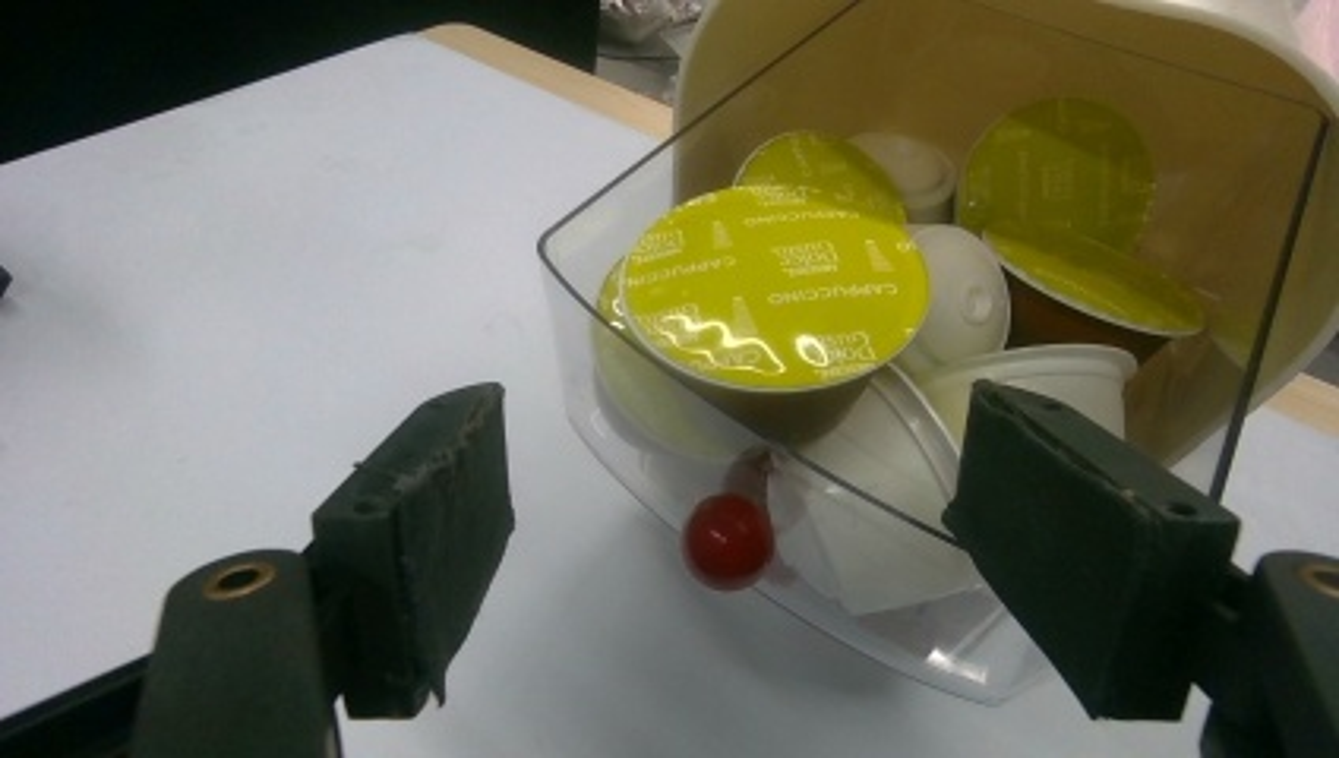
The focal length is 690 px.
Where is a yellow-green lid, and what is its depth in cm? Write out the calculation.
Position in the image: (806, 159)
Edges: (752, 152), (890, 184)
Apparent size = √((890 − 752)² + (184 − 152)²) = 142 px
True size ≈ 3.9 cm
Distance = focal length × true size ÷ apparent size = 690 × 3.9 ÷ 142 = 19.0 cm
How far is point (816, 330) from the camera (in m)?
0.149
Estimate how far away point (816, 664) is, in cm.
24.1
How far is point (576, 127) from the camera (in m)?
0.472
